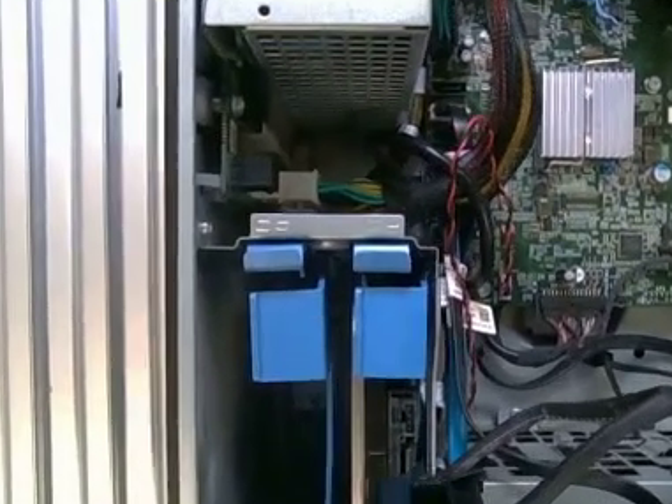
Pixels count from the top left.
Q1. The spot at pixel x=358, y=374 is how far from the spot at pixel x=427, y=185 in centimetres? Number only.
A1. 10.9

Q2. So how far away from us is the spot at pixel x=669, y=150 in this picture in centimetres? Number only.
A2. 33.1

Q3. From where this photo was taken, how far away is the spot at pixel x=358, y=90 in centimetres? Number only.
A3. 25.7

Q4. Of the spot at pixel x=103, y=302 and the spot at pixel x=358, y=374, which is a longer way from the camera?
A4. spot at pixel x=103, y=302

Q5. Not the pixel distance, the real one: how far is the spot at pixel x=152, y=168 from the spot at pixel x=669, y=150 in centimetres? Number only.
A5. 25.4

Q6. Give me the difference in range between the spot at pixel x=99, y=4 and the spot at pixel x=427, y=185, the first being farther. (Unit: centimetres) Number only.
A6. 7.9

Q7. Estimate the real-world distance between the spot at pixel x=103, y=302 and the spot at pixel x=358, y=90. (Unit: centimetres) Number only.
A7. 18.1

